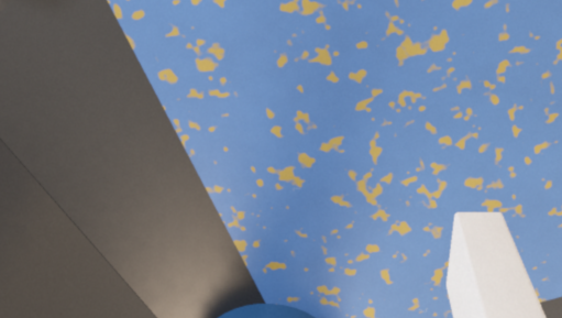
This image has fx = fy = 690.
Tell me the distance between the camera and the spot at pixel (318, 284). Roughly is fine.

43 cm

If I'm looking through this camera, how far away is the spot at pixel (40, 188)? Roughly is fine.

78 cm

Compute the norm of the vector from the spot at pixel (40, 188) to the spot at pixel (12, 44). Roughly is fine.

47 cm

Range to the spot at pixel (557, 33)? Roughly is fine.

33 cm

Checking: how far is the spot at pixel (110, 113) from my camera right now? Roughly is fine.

36 cm

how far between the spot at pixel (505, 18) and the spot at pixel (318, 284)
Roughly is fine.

20 cm

